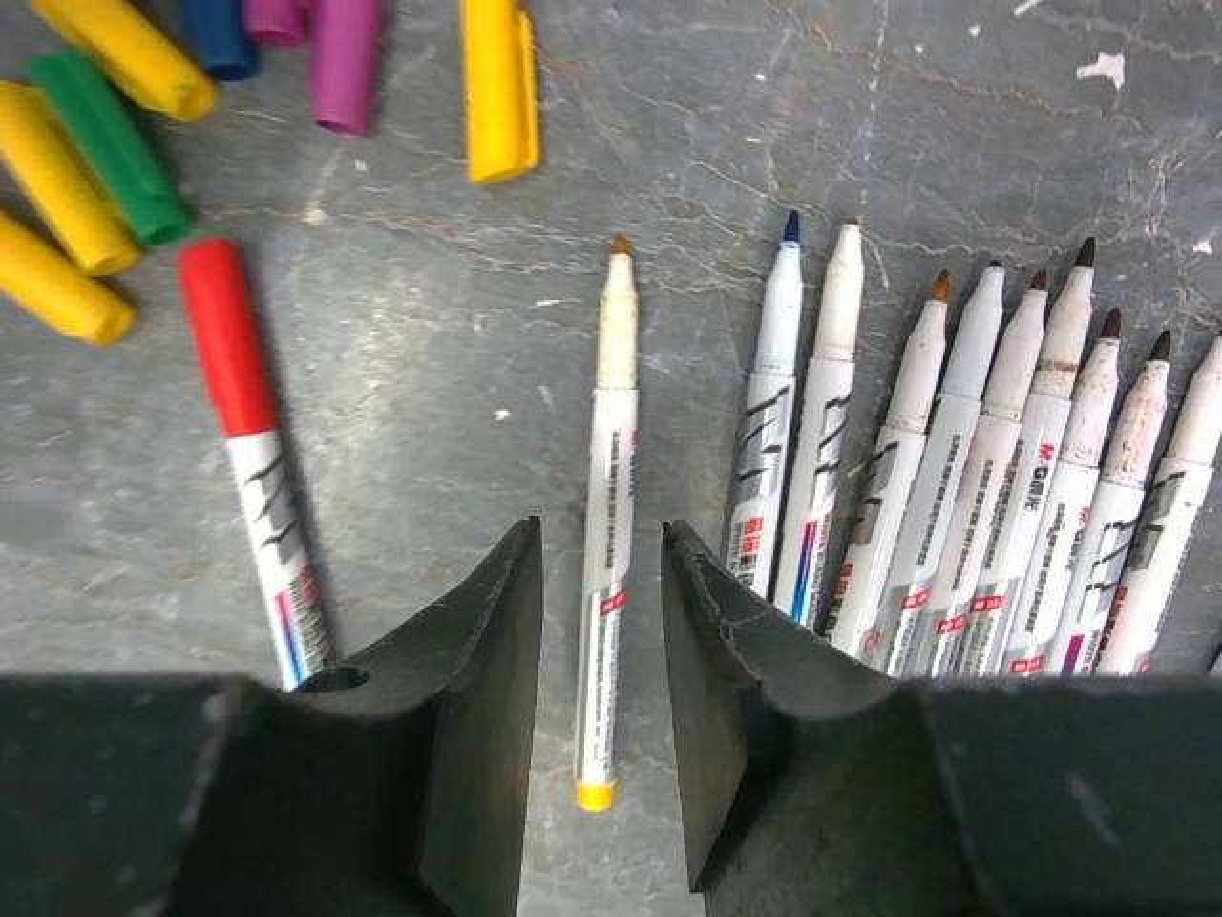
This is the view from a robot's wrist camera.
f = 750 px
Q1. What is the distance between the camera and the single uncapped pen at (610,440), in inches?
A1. About 6.3 inches

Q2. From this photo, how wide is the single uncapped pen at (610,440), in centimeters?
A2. About 1.1 centimeters

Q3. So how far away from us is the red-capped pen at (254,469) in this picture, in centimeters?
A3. About 16.4 centimeters

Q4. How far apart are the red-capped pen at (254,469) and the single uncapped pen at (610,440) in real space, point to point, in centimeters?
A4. About 7.9 centimeters

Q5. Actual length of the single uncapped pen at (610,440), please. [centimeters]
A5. About 13.2 centimeters

